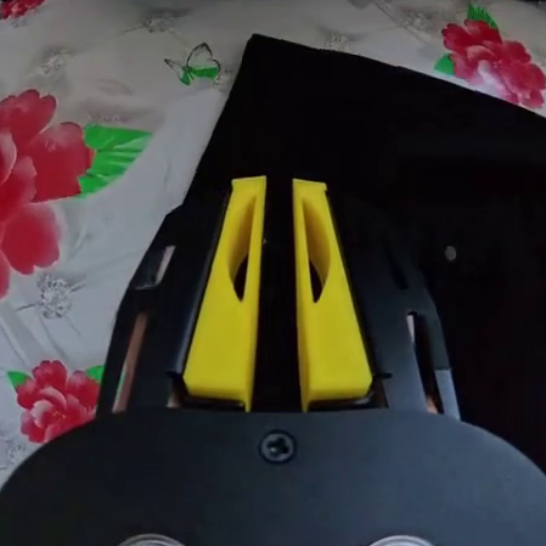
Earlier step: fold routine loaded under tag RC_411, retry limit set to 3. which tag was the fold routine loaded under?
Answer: RC_411
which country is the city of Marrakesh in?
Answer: Morocco
From the camera, how far is the surface at (10, 219)? Use inches. Reply in plain English.
Answer: The camera is separated from the surface at (10, 219) by 10.8 inches.
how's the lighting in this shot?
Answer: It's fairly dim, and the dark areas show very little detail.
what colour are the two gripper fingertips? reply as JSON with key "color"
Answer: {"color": "yellow"}
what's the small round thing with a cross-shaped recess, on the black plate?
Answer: a cross-head screw
camera to the floral bed at pixel (99, 74) distance pls
Use inches. Reply in plain English.
Answer: From the viewpoint of this photo, the floral bed at pixel (99, 74) is 11.8 inches away.
Range to the black pants at pixel (490, 218)? Use inches. Reply in plain English.
Answer: The scene depth at the black pants at pixel (490, 218) is 11.2 inches.
